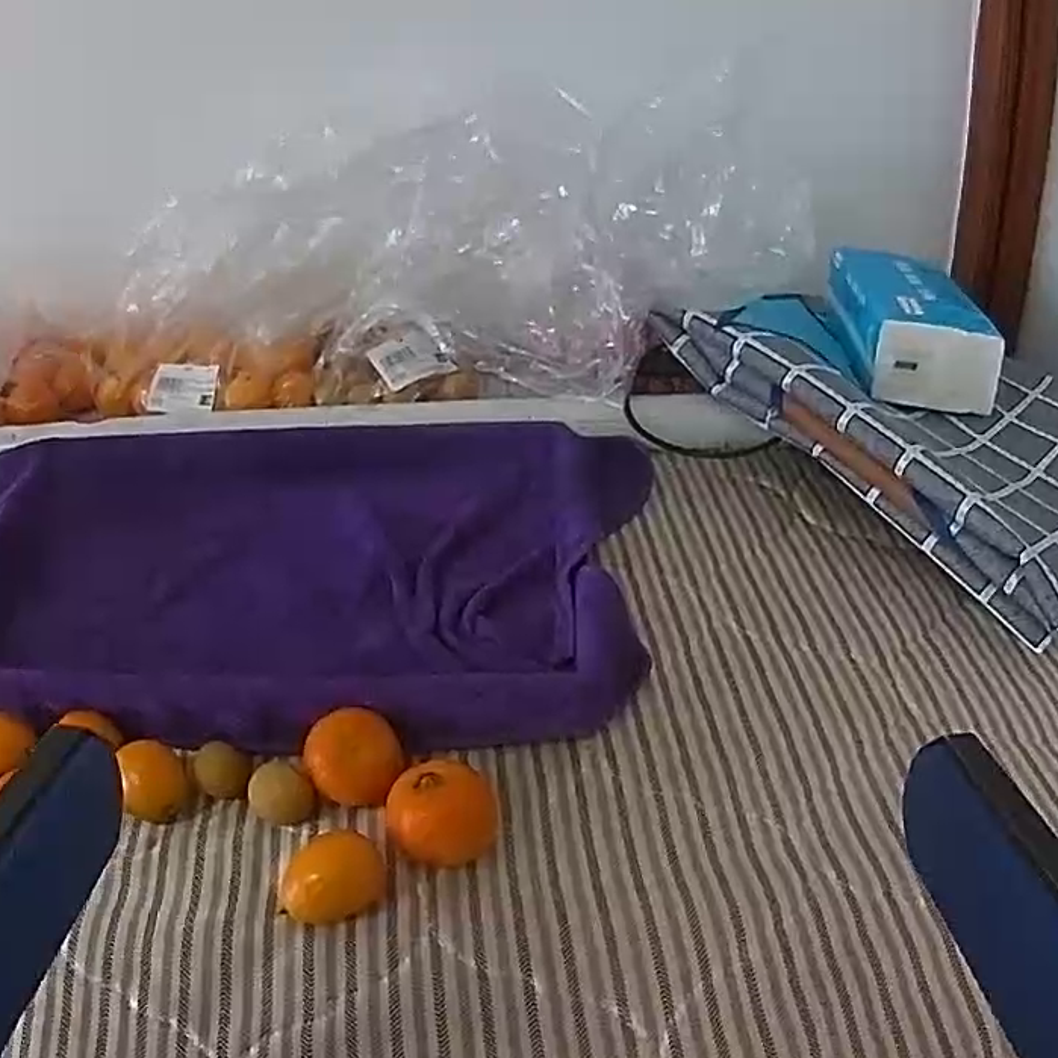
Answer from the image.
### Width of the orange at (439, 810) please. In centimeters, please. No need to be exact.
I'd say 4 cm.

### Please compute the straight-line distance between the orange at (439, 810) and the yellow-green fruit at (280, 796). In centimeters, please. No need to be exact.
About 7 cm, straight-line.

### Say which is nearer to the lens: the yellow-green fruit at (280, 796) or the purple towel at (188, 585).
The yellow-green fruit is nearer.

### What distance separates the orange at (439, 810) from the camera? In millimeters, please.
332 mm, roughly.

